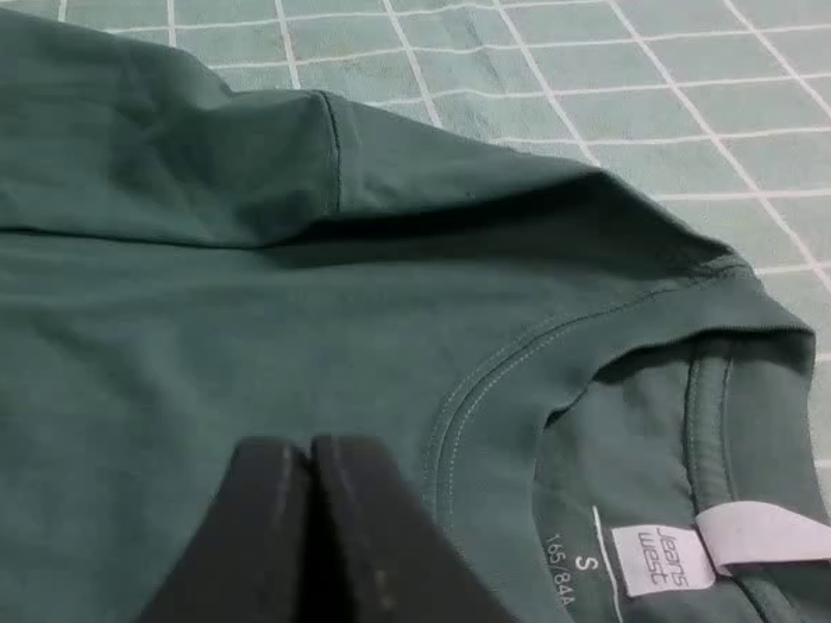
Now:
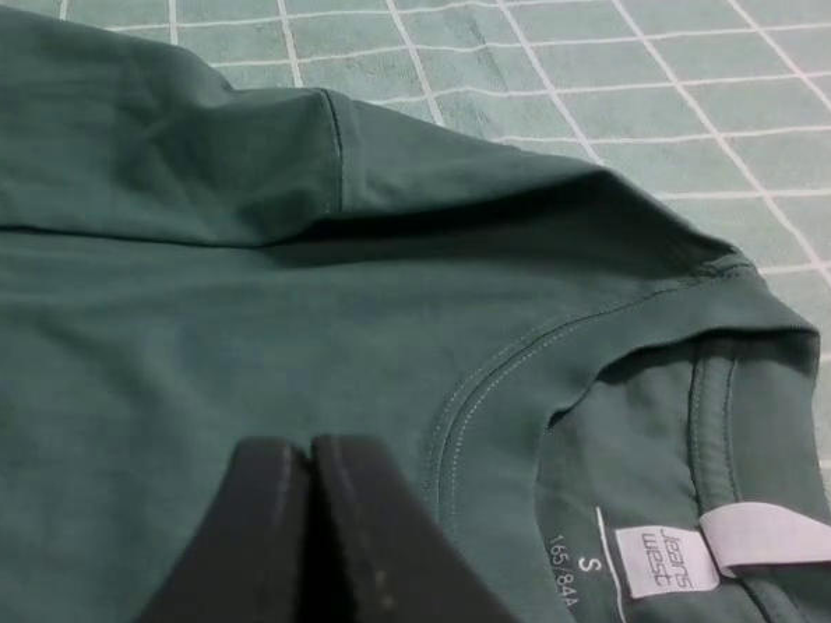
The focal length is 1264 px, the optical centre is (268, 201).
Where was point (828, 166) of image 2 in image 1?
[824, 167]
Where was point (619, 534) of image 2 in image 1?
[615, 533]
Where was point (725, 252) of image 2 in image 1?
[721, 252]
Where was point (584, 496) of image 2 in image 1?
[581, 495]
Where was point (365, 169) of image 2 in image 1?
[362, 171]
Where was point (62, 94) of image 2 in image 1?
[60, 96]
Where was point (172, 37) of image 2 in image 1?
[170, 39]
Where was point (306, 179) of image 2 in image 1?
[304, 181]
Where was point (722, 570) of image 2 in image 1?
[718, 569]
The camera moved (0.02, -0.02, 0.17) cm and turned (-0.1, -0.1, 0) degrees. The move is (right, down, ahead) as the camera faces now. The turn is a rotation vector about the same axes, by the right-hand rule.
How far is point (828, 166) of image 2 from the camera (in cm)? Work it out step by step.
In image 1: (824, 167)
Lens distortion: small
Without the rotation = (824, 167) rotated by (0.1, 0.1, 0) degrees = (827, 165)
Shift in x = 827 - 828 = -1 px, too small to triangulate
Depth by eye ~ 44.5 cm
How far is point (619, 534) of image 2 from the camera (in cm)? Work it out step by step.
In image 1: (615, 533)
Lens distortion: small
Without the rotation = (615, 533) rotated by (0.1, 0.1, 0) degrees = (617, 531)
Shift in y = 531 - 534 = -3 px, too small to triangulate
Depth by eye ~ 30.9 cm
